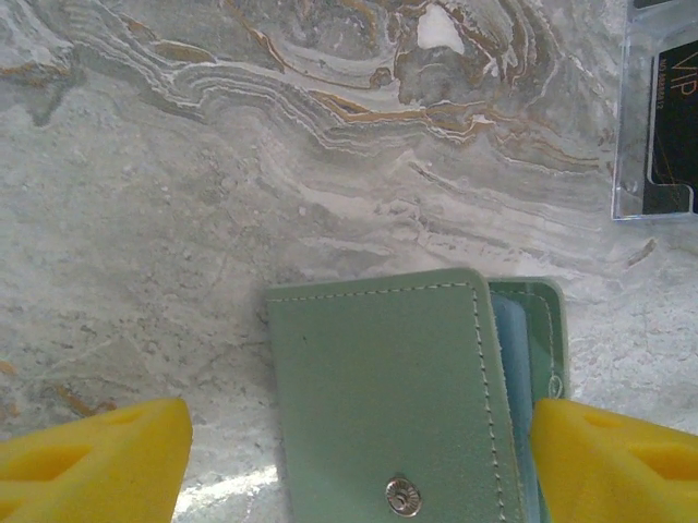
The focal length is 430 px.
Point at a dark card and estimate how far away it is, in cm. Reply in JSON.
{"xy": [674, 100], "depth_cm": 20.2}
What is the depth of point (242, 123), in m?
0.131
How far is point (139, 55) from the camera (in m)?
0.119
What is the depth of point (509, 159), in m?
0.176
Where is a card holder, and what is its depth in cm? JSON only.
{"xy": [406, 398], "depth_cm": 9.7}
